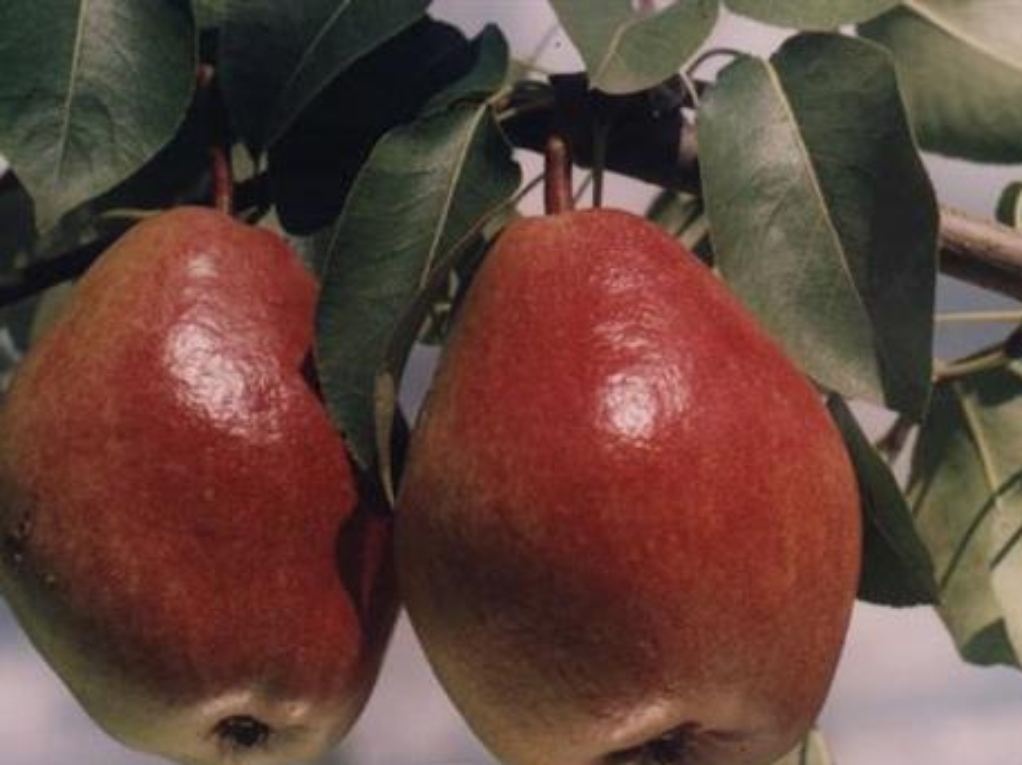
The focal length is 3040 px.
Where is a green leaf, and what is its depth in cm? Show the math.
Pixel: (828, 213)
Opposite edges: (779, 52), (891, 405)
Span in pixels = sqrt((891 - 779)^2 + (405 - 52)^2) = 370 px
Physical span: about 6.0 cm
Depth = focal length * physical span / span in pixels = 3040 * 6.0 / 370 = 49.3 cm
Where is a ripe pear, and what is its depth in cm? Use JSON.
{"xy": [625, 520], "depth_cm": 46.4}
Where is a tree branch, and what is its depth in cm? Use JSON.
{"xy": [676, 168], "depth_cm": 53.6}
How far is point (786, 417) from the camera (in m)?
0.480
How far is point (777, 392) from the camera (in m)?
0.482
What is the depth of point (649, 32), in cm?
49.2
